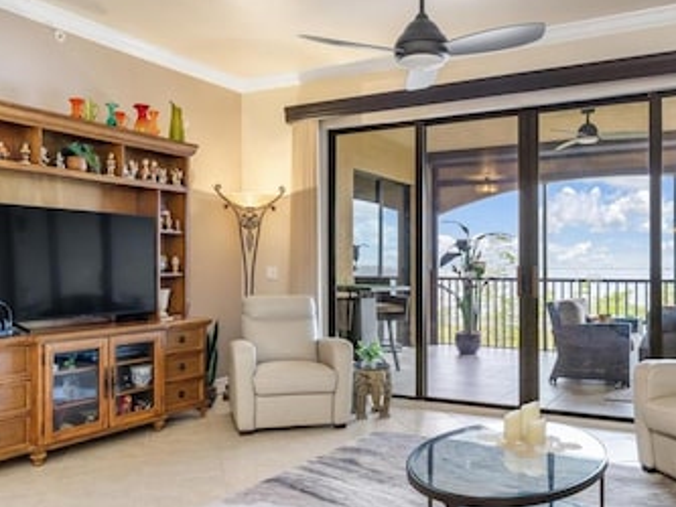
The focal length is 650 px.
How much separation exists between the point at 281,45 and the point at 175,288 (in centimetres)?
210

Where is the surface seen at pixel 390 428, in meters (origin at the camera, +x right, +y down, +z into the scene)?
(0.38, 1.23, 4.53)

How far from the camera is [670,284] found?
4.43 meters

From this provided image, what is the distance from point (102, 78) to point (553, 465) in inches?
166

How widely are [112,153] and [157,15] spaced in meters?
1.01

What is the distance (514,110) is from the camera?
5.04 metres

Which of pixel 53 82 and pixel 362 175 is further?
pixel 362 175

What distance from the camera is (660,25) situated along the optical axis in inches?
172

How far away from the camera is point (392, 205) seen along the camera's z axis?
569 cm

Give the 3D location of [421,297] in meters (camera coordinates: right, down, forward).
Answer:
(0.72, 0.37, 5.49)

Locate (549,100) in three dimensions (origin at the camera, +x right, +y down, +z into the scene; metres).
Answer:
(1.59, -1.14, 4.84)

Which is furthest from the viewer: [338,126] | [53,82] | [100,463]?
[338,126]

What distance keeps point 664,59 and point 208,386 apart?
4074 mm

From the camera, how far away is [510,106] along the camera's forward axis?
5012 mm

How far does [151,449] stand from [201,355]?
96 cm

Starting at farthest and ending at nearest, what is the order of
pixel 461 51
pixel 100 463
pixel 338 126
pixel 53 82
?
pixel 338 126
pixel 53 82
pixel 100 463
pixel 461 51

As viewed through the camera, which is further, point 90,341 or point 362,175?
point 362,175

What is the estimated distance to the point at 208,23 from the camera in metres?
4.80

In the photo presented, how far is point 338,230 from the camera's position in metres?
5.92

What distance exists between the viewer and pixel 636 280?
4.58 meters

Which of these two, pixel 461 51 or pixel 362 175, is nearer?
pixel 461 51

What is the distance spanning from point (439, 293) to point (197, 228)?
84.6 inches

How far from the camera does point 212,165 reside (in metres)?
5.91
